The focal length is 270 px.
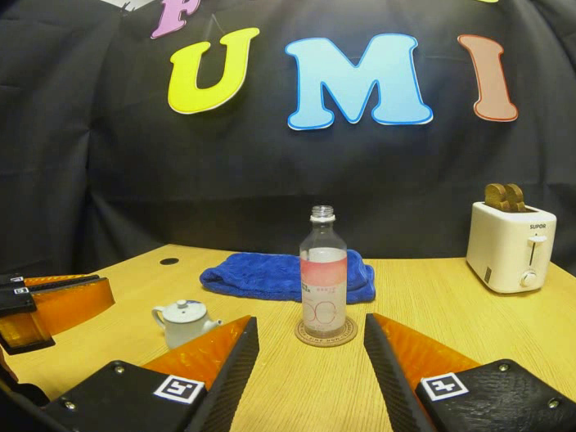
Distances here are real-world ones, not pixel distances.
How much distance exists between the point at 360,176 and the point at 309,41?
45.6 cm

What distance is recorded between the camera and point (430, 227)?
568mm

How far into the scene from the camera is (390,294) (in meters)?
0.43

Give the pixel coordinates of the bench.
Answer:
(520, 348)

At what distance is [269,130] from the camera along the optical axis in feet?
2.14

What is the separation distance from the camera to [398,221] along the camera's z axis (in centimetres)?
59.3

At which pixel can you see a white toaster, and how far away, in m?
(510,244), 0.304 m

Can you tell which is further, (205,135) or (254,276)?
(205,135)

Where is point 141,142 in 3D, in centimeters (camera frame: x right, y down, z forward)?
(-51.9, -28.3, 78.4)

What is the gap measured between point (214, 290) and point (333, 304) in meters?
0.28

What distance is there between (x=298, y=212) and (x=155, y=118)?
1.981ft

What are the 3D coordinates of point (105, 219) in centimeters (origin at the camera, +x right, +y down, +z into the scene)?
(-79.4, 2.5, 93.0)

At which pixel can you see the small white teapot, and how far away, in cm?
(182, 320), 27.2 cm

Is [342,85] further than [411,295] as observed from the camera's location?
Yes

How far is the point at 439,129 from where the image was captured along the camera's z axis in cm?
51.4

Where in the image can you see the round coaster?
(326, 334)

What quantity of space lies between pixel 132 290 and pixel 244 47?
79.5 centimetres

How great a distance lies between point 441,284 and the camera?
0.43 metres

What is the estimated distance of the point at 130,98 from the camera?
771mm

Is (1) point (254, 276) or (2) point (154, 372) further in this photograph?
(1) point (254, 276)

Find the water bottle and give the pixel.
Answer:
(323,279)

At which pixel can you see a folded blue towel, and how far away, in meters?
(267,275), 0.494 meters

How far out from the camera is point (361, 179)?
603mm
